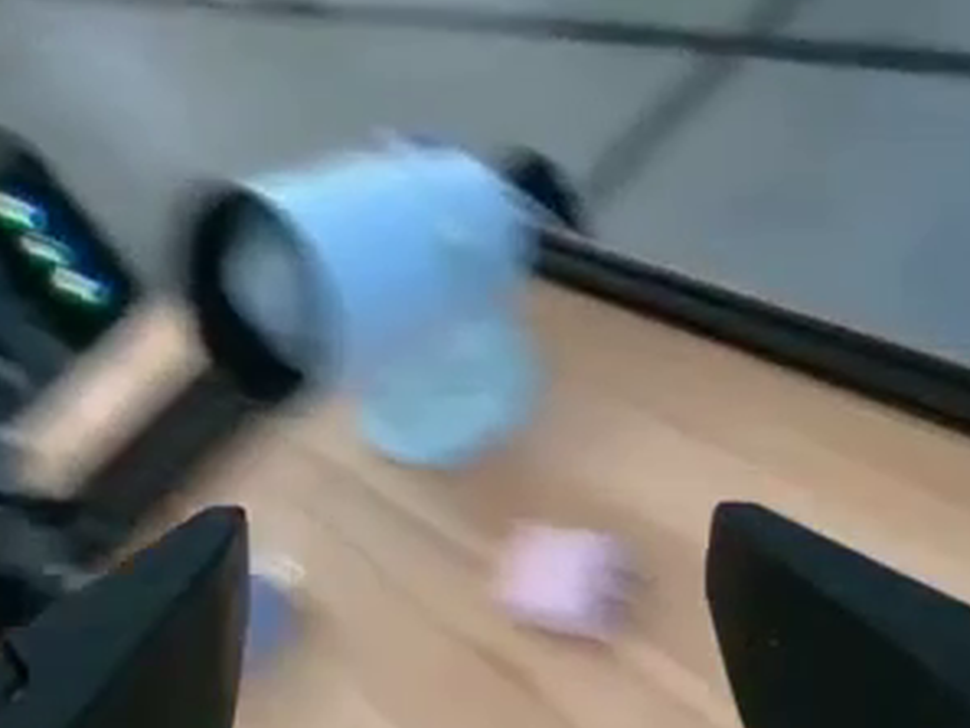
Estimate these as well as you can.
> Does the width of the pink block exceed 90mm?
no
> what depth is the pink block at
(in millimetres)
~447mm
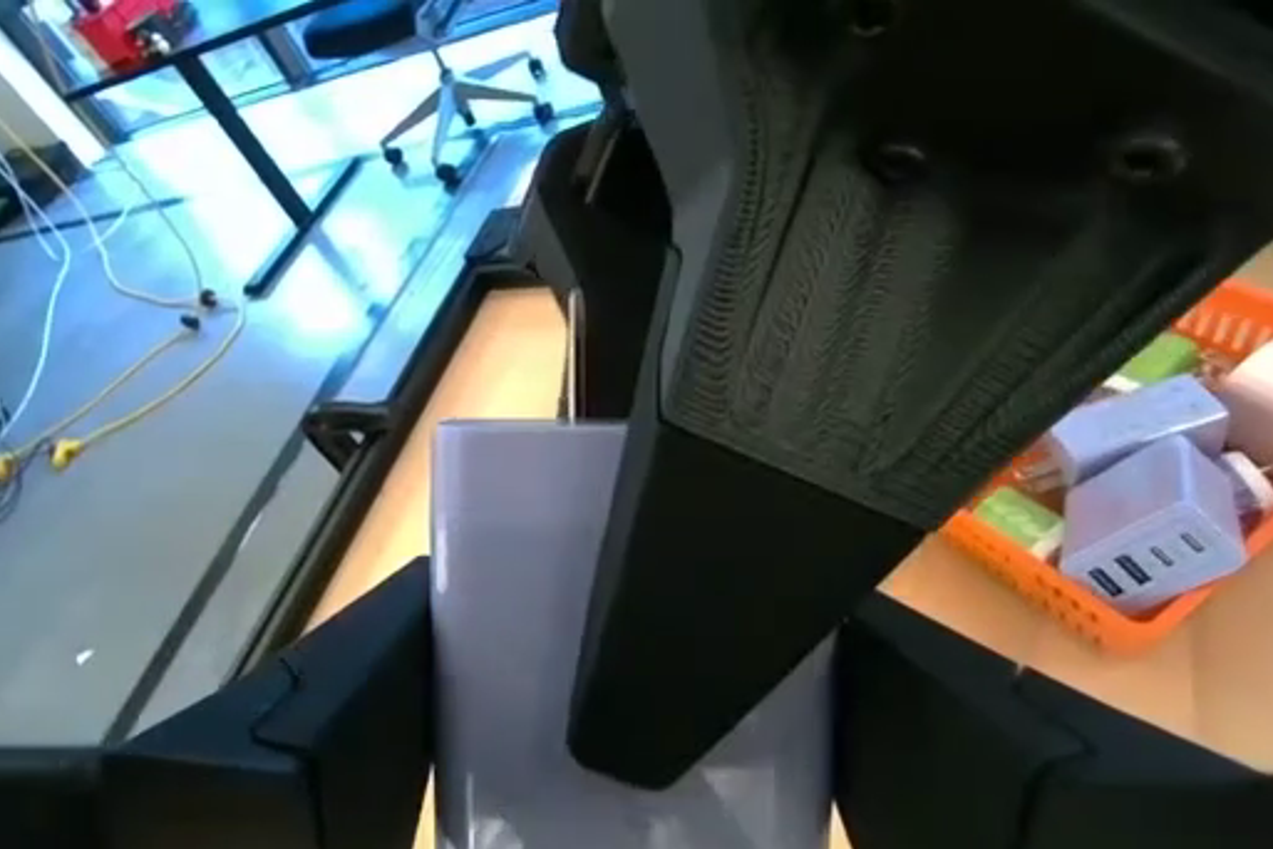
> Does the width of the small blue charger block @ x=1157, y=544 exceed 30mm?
yes
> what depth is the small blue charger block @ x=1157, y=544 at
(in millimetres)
~257mm
